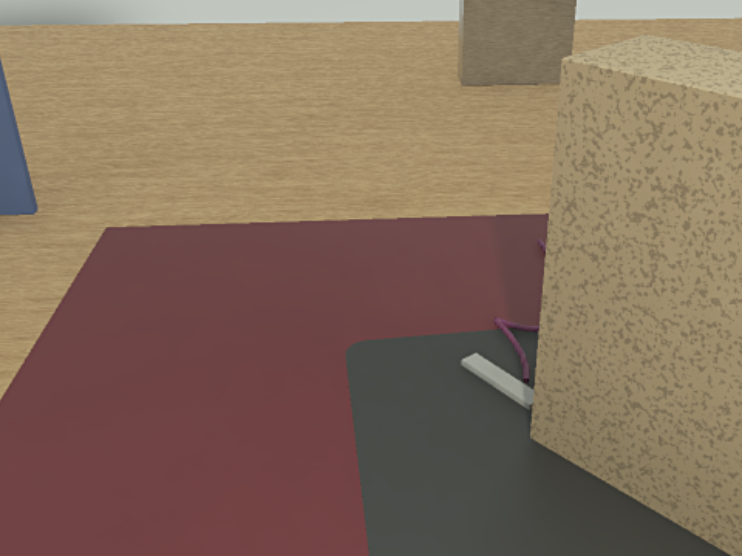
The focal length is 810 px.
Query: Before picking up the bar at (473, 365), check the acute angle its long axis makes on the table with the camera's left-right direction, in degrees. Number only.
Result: 54
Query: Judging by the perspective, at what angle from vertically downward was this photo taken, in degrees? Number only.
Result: 61
